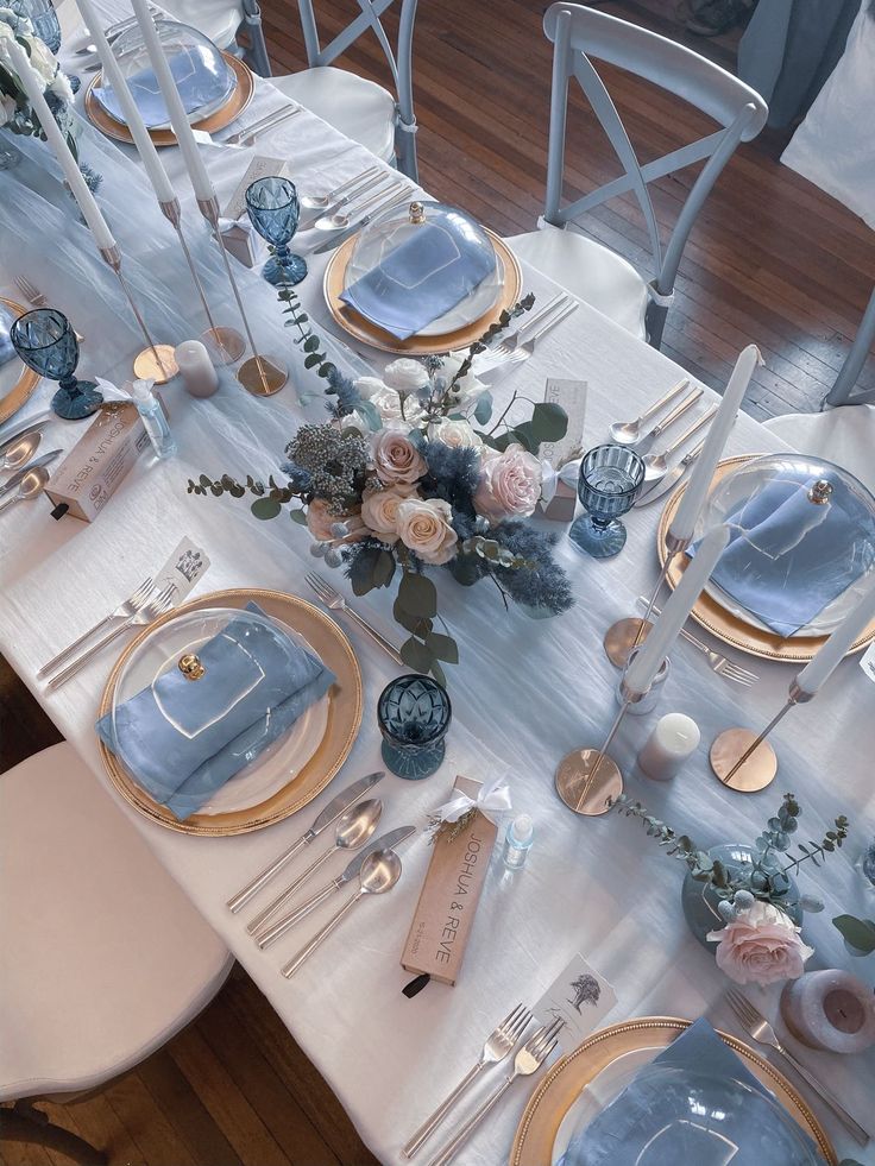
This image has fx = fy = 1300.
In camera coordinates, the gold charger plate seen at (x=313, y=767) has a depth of 155 centimetres.
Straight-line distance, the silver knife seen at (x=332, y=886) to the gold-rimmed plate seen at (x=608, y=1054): 36 centimetres.
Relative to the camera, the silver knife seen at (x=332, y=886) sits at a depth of 149 centimetres.
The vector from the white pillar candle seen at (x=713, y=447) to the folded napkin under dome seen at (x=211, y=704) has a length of 68 centimetres.
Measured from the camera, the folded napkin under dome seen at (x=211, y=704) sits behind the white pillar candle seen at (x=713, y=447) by 26 centimetres.
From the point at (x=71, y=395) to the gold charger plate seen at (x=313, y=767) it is 68 centimetres.
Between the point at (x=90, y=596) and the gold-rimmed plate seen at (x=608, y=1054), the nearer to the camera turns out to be the gold-rimmed plate seen at (x=608, y=1054).
